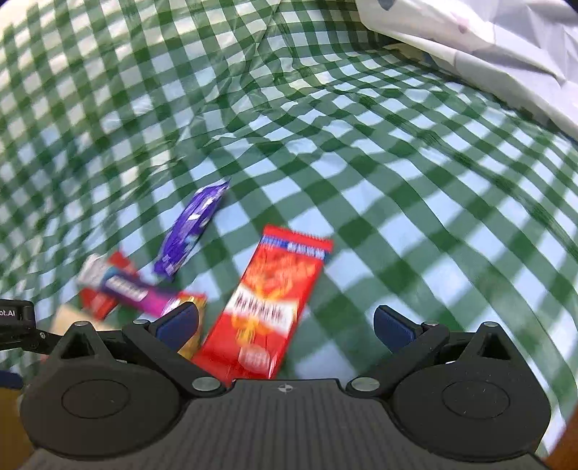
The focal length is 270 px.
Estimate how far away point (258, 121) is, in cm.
38.4
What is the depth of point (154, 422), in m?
0.04
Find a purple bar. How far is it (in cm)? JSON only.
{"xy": [191, 231], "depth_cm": 25.2}
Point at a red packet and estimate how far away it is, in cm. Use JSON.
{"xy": [271, 303], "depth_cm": 20.0}
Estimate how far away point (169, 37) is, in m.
0.33
